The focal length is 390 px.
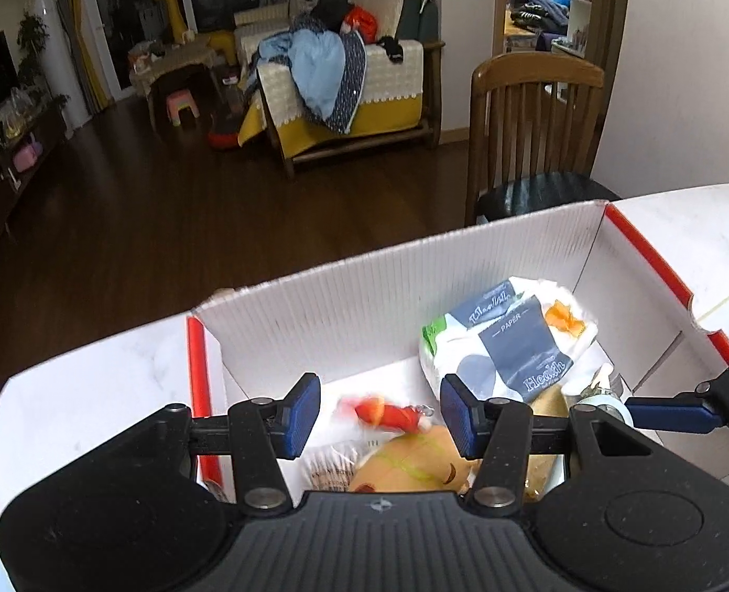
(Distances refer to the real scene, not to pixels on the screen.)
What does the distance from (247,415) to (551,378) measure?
0.638ft

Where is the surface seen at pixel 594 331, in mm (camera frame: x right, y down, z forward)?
(153, 25, 228)

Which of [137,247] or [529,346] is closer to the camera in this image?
[529,346]

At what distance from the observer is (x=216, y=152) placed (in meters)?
2.08

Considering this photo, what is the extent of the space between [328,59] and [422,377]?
1.39 metres

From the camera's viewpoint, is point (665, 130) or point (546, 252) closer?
point (546, 252)

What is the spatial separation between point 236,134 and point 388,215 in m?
1.05

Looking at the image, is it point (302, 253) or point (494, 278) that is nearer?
point (494, 278)

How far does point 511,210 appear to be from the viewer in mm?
904

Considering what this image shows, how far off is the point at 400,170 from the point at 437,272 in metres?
1.63

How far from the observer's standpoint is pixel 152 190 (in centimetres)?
190.3

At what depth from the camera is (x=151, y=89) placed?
2.29 m

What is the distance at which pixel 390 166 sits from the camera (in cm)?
178.8

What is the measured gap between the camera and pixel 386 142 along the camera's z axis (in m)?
1.74

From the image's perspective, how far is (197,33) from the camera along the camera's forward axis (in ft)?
10.22

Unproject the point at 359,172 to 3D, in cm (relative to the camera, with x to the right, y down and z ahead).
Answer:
(-2.7, -57.7, 177.0)

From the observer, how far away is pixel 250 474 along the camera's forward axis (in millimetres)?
69

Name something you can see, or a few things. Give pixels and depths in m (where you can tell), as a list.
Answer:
- wooden chair (536, 133): 0.919 m
- white table (96, 395): 0.284 m
- white box (384, 280): 0.224 m
- red toy keychain (384, 414)
